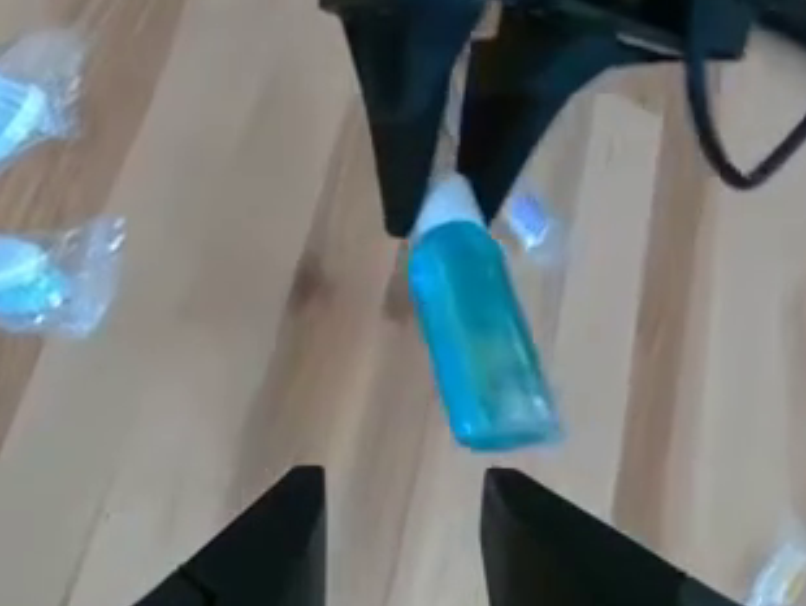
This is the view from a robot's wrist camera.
[request] In top-left-origin pixel coordinates, is the y of the short teal bottle near 484,355 minus the y of the white cap near 448,201 negative or positive?
Options: positive | negative
[reply] positive
[request] Going from the top of the image toward the bottom, which do you get to later: the short teal bottle near 484,355 or the white cap near 448,201?
Options: the white cap | the short teal bottle
[reply] the short teal bottle
